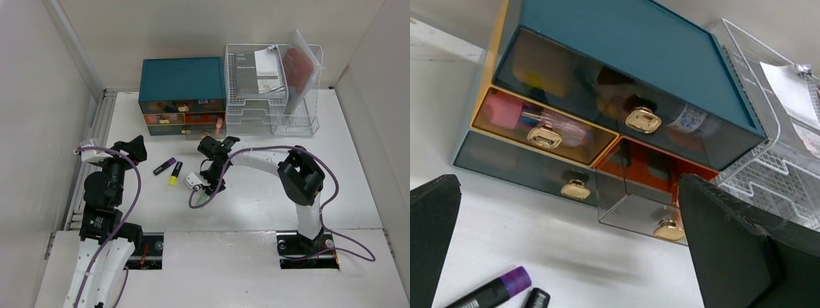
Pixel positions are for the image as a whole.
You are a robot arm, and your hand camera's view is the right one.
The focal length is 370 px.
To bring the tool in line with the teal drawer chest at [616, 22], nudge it right.
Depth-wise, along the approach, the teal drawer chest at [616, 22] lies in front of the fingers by 0.312 meters.
